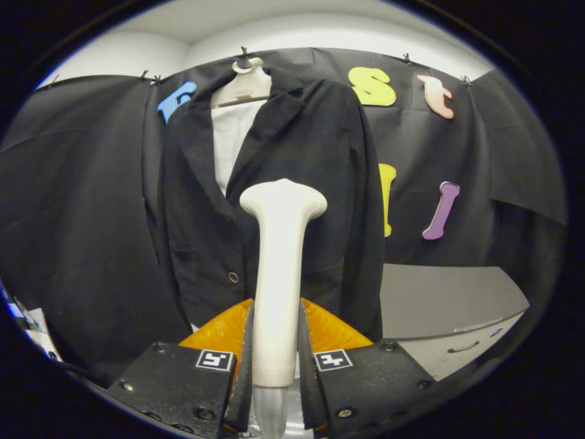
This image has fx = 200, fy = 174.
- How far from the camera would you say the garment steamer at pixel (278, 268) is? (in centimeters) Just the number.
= 12.7
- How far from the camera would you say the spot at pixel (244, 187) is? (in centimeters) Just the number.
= 28.7
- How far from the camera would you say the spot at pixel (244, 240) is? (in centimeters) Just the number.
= 29.7
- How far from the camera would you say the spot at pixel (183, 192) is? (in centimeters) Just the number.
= 32.2
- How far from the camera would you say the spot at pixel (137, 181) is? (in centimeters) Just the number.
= 73.3
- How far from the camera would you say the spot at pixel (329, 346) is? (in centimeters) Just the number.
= 7.7
